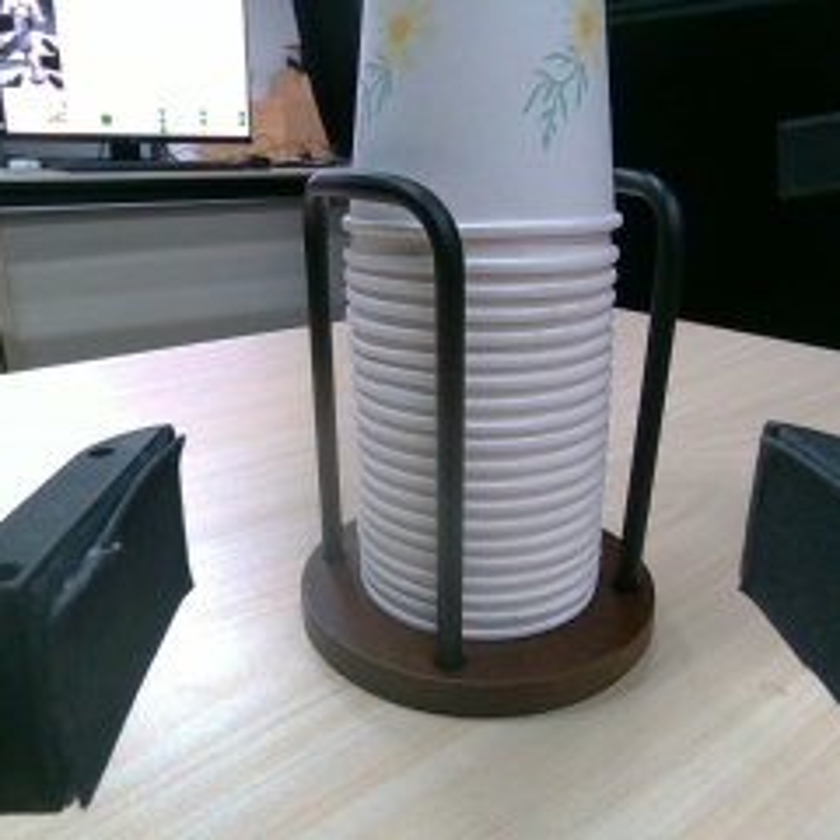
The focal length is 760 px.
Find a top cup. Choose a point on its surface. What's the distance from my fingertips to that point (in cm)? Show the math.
Where the fingertips would meet: at (457, 471), depth ≈ 11.4 cm
Top cup: at (481, 96), depth ≈ 16.5 cm
Ahead = object depth - fingertip depth = 16.5 - 11.4 = 5.1 cm
Right of the fingertips ≈ 1.0 cm
Down from the fingertips ≈ -7.8 cm
Straight-line distance = sqrt(ahead^2 + right^2 + down^2) = sqrt(5.1^2 + 1.0^2 + (-7.8)^2) = 9.4 cm
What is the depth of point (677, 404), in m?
0.429
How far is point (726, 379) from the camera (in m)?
0.474
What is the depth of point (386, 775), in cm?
17.4
